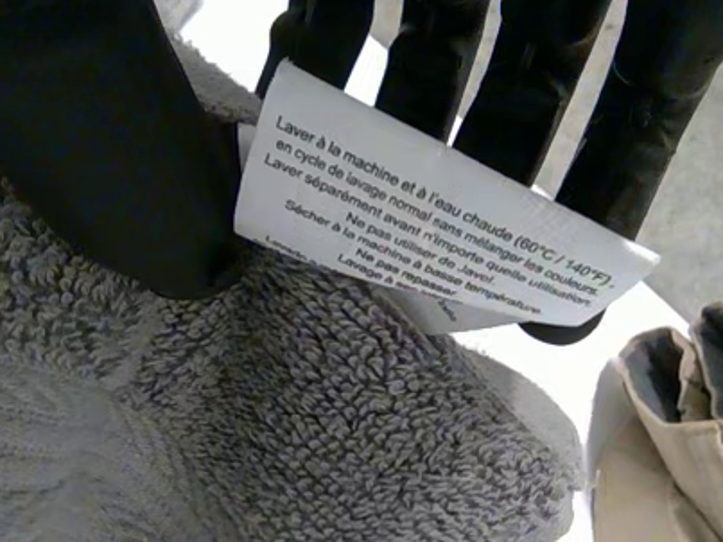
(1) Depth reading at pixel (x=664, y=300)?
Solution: 25.8 inches
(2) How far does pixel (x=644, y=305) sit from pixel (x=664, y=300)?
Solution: 2.9 inches
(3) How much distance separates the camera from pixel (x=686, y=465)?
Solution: 10.2 inches
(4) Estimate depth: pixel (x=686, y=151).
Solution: 24.4 inches
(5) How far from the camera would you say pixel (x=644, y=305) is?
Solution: 23.4 inches
